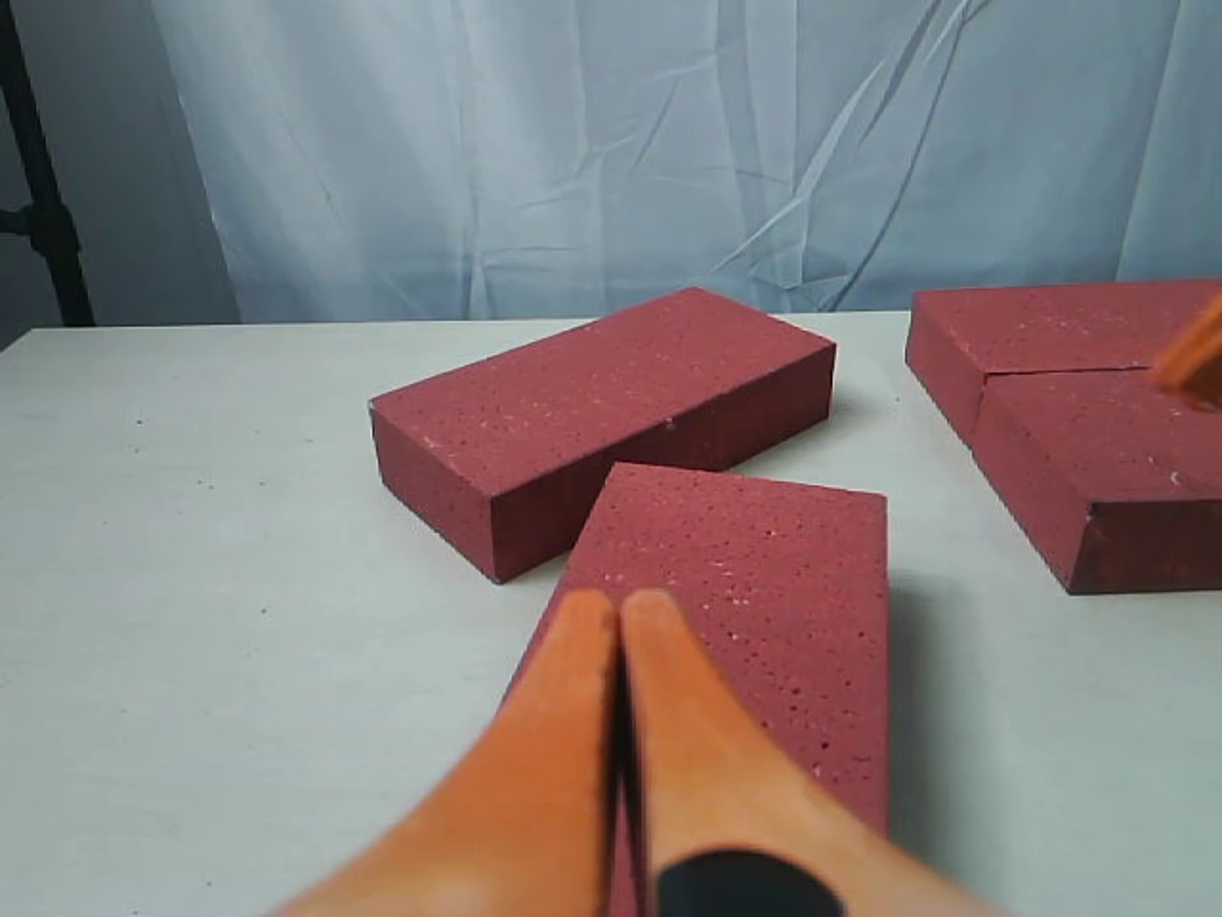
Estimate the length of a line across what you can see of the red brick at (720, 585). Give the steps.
Physical size ≈ 12.9 cm
Edge pixels: (588, 523), (886, 665)
Apparent size = √((886 − 588)² + (665 − 523)²) = 330 px
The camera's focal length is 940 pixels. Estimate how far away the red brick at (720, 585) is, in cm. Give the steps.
Distance = focal length × physical size ÷ apparent size = 940 × 12.9 ÷ 330 = 36.7 cm
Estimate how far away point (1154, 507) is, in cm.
39.6
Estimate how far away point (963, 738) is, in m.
0.353
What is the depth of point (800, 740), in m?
0.288
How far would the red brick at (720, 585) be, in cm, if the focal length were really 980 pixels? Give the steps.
Distance = focal length × physical size ÷ apparent size = 980 × 12.9 ÷ 330 = 38.3 cm
